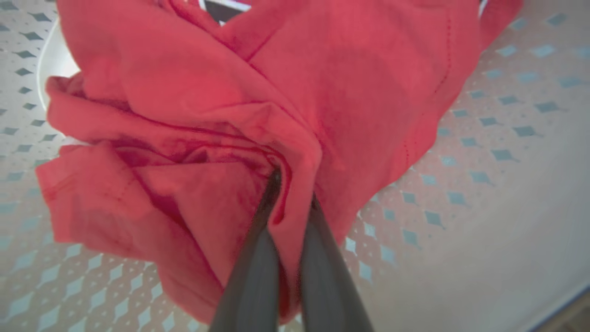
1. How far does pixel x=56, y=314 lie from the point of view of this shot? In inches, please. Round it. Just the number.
4
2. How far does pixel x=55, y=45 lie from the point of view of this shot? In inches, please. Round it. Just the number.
5
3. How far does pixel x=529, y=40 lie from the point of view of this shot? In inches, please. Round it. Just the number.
3
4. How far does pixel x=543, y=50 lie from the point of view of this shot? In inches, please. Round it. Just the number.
3
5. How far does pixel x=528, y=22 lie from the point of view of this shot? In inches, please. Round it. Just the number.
4
